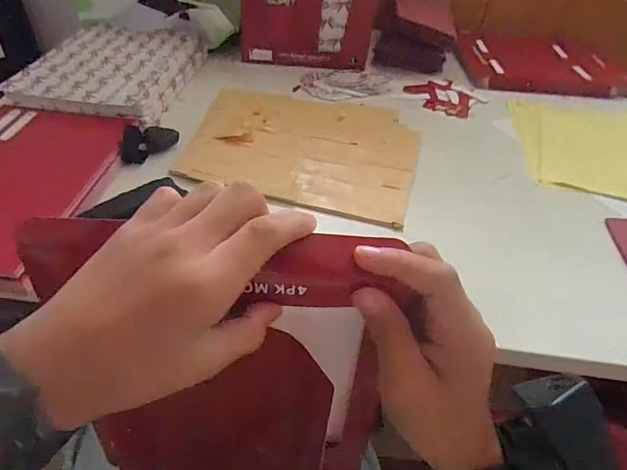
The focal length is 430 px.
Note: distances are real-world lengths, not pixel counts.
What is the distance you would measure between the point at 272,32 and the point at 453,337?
0.621m

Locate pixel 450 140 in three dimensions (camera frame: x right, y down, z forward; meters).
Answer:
(0.174, -0.120, 0.583)

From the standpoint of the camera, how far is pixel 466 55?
2.593 ft

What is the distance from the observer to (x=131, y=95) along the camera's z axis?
528mm

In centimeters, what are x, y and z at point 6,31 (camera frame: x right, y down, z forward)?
(-63.1, -41.7, 86.7)

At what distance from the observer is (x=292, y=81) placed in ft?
2.220

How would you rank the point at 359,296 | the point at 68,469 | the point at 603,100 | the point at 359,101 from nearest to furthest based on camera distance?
the point at 359,296
the point at 68,469
the point at 359,101
the point at 603,100

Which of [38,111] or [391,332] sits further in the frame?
[38,111]

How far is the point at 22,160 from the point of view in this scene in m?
0.479

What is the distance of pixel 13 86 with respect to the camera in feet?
1.690

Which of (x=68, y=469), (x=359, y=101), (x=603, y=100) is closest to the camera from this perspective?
(x=68, y=469)

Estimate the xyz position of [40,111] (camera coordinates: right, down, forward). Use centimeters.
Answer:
(-33.5, -15.1, 51.5)

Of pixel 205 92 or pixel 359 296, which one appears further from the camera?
pixel 205 92

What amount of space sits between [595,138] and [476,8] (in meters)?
0.334

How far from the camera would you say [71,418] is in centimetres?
15.0

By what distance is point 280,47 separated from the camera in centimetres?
70.7

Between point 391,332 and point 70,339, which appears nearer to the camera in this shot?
point 70,339

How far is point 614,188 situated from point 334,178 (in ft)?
1.778

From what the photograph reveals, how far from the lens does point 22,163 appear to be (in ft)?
1.572

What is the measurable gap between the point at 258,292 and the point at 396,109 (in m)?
0.491

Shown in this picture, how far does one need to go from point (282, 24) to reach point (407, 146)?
0.298 meters

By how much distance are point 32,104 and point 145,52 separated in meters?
0.187

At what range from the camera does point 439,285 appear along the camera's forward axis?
197 mm
